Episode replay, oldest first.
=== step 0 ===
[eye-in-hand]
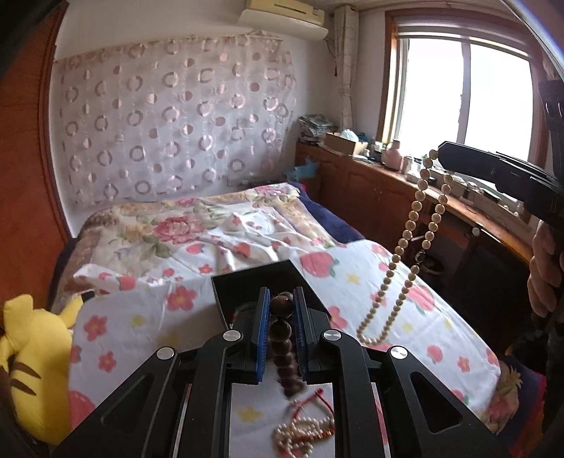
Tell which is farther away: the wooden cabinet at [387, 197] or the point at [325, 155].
The point at [325, 155]
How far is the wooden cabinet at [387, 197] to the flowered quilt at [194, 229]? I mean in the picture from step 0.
127 cm
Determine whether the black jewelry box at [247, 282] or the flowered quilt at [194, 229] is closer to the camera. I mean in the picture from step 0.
The black jewelry box
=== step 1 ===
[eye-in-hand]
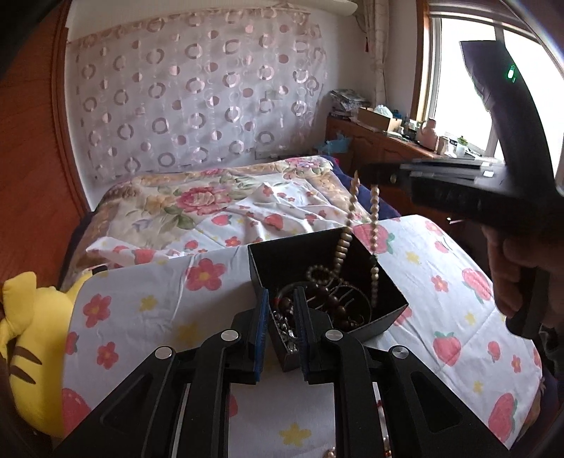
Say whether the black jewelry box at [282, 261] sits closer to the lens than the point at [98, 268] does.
Yes
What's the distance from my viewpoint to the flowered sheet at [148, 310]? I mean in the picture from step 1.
22 cm
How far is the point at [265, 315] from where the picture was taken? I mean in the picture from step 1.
9 cm
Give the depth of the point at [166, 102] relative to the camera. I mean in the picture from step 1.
133 cm
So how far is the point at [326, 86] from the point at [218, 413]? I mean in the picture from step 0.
263 cm
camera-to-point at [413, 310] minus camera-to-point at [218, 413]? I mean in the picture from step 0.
29 cm
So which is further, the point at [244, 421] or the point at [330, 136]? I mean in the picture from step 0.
The point at [330, 136]
